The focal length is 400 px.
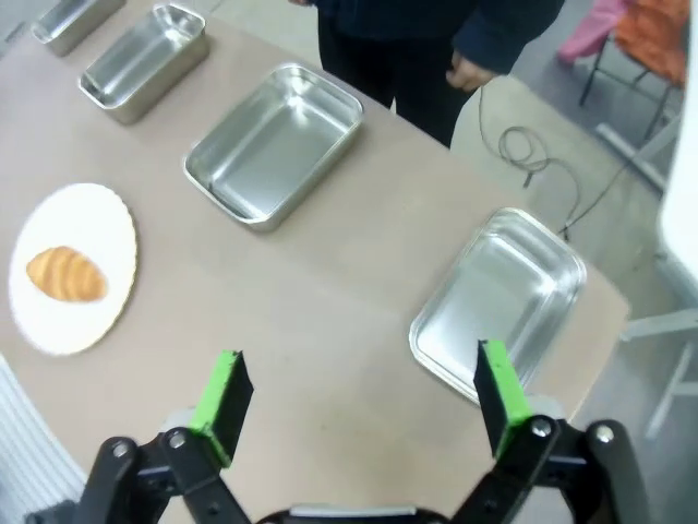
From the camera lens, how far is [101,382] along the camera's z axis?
1.264 feet

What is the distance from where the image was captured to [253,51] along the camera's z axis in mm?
486

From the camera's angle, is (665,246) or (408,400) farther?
(665,246)

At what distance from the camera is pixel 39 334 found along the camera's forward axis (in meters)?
0.384

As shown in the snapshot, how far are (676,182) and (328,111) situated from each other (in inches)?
21.40

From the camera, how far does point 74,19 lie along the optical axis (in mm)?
460

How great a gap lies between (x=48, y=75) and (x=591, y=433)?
2.716 ft

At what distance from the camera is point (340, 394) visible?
386mm

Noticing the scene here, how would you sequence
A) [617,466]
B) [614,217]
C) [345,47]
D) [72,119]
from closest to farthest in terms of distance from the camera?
1. [617,466]
2. [72,119]
3. [345,47]
4. [614,217]

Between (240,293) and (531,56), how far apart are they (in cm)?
187.1

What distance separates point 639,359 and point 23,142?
193.6 cm

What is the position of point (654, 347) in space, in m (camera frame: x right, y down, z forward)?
(1.244, 0.317, 1.241)

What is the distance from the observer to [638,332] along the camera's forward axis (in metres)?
0.769

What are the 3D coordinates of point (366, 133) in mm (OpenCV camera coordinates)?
(21, -163, 454)

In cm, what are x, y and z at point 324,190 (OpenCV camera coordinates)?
(-2.8, -8.9, 43.8)

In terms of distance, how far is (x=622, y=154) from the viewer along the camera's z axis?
145.1cm

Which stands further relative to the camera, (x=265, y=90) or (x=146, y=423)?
(x=265, y=90)

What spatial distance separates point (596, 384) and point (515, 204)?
1.169 m

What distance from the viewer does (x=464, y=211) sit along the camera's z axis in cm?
43.1

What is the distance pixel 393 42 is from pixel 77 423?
2.393ft

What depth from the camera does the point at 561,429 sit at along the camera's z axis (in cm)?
8.7

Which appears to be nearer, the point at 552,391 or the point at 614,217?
the point at 552,391

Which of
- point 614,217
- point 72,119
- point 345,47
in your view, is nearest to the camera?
point 72,119
